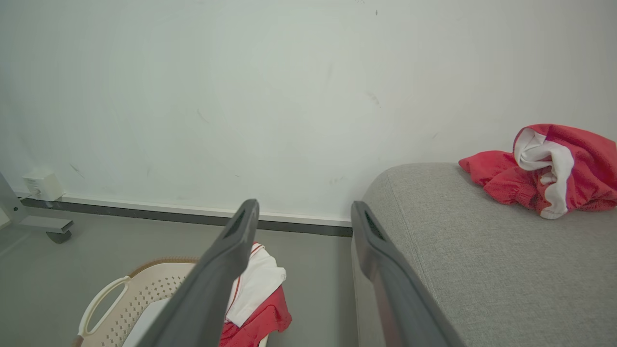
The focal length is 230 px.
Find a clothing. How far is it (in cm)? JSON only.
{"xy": [556, 175], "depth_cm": 25.2}
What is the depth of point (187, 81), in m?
0.559
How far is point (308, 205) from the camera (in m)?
0.728
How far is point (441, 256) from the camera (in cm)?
27.1
